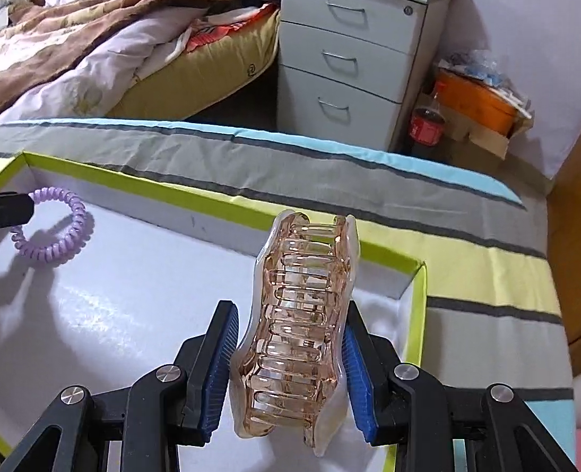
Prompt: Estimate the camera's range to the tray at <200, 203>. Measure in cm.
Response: 16.2 cm

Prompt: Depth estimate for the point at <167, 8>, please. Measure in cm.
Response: 60.6 cm

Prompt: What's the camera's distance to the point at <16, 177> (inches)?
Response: 6.9 in

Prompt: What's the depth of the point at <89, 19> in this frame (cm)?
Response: 72.2 cm

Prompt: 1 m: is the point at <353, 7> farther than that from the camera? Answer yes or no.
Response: no

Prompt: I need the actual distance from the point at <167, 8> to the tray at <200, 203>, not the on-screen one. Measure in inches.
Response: 29.0 in

